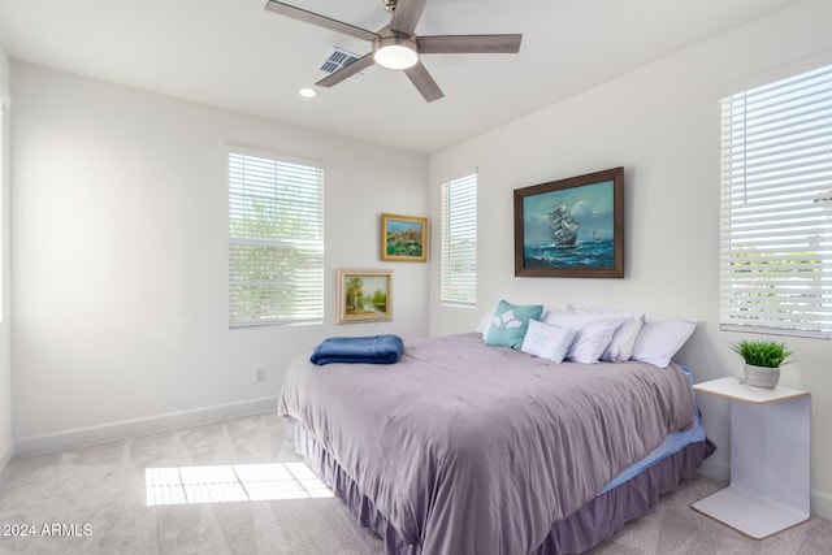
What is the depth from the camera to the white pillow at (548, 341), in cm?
263.5
